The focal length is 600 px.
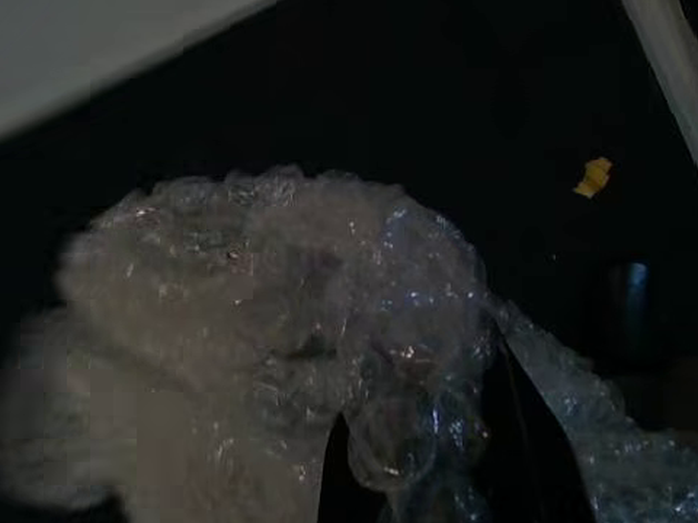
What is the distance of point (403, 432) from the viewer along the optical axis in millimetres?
79

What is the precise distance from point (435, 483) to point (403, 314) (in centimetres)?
2.4

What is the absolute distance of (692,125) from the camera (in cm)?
61.7

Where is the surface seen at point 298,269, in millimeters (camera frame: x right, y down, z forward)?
(-9, 1, 110)

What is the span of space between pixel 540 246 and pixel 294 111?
0.31 metres

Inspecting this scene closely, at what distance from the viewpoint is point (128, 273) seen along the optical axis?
0.14 metres

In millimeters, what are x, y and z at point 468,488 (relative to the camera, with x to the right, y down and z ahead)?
(16, 29, 77)

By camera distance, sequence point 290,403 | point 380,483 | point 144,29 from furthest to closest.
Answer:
point 144,29 → point 290,403 → point 380,483

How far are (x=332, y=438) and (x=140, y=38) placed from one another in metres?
0.63

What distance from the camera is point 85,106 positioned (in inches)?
24.42

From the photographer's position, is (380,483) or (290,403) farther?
(290,403)

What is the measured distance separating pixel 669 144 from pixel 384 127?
317mm

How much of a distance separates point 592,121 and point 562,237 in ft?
0.43

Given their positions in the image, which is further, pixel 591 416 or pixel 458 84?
pixel 458 84

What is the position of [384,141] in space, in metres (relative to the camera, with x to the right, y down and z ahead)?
(0.039, -0.129, 0.633)

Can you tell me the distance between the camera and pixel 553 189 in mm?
645

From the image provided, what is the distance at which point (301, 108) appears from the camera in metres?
0.63

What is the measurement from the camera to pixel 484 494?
0.08 meters

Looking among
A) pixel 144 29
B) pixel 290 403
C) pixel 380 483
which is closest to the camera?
pixel 380 483

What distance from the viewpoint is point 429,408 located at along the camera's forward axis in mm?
81

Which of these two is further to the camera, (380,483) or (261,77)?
(261,77)

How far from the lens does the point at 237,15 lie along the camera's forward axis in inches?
24.13

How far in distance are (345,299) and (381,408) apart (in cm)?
2.2
